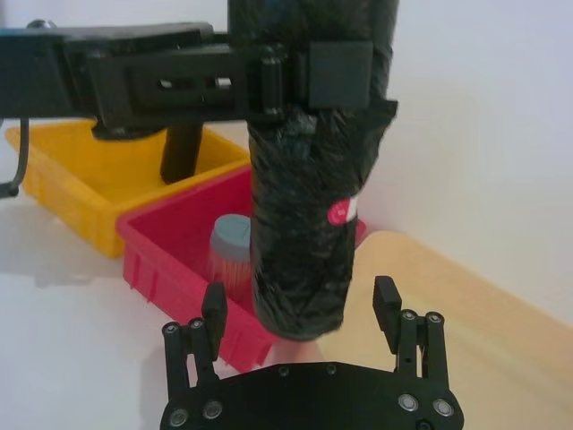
Prompt: Find the distance between the spot at pixel (12, 281) and the camera.
Response: Approximately 307 millimetres.

Prompt: At what distance from the camera does the spot at pixel (492, 391) appear?
Response: Close to 372 millimetres.

Prompt: How far away from the viewer does the spot at pixel (463, 344) sit?
Response: 412 millimetres or so.

Prompt: Which of the spot at pixel (19, 296) and the spot at pixel (409, 21) is at the front, depth-wise?
Response: The spot at pixel (19, 296) is nearer the lens.

Prompt: Need depth of the spot at pixel (186, 83) from the camera.
Response: Approximately 110 millimetres.

Prompt: In three-dimensional space, how far apart are the spot at pixel (186, 83) and the spot at pixel (88, 100)?
Response: Somewhere around 31 millimetres.

Prompt: What depth does the camera see the spot at pixel (88, 100) at?
Response: About 109 millimetres.

Prompt: Please compute the straight-line distance between the spot at pixel (409, 21) and the spot at pixel (492, 391).
Response: I get 398 millimetres.

